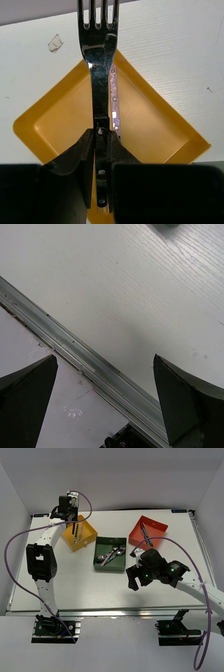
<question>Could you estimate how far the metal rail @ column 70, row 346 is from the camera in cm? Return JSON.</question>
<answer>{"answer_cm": 33.5}</answer>
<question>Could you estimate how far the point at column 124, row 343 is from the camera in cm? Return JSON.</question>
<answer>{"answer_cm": 29.3}</answer>
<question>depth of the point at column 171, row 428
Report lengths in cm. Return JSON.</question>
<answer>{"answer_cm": 10.3}</answer>
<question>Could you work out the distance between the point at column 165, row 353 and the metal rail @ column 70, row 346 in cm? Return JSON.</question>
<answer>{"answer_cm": 16.8}</answer>
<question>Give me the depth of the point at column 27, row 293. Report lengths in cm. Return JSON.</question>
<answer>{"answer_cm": 31.0}</answer>
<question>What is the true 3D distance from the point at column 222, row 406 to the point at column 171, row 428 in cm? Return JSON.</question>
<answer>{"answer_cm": 5.6}</answer>
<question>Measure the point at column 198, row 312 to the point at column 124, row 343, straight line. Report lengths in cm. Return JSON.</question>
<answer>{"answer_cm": 11.7}</answer>
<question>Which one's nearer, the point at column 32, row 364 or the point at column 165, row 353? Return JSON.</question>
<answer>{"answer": "point at column 32, row 364"}</answer>
